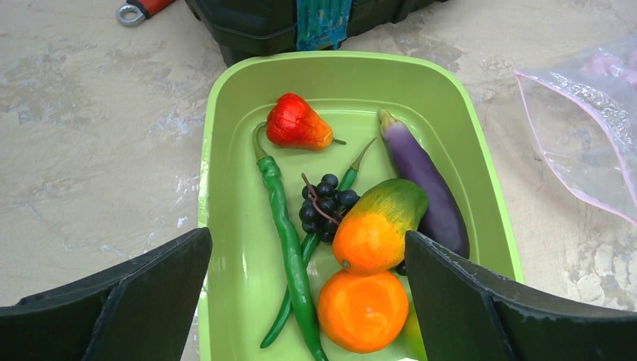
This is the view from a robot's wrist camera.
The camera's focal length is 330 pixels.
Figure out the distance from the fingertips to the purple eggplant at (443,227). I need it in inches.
9.0 in
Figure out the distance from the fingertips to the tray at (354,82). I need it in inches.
10.7 in
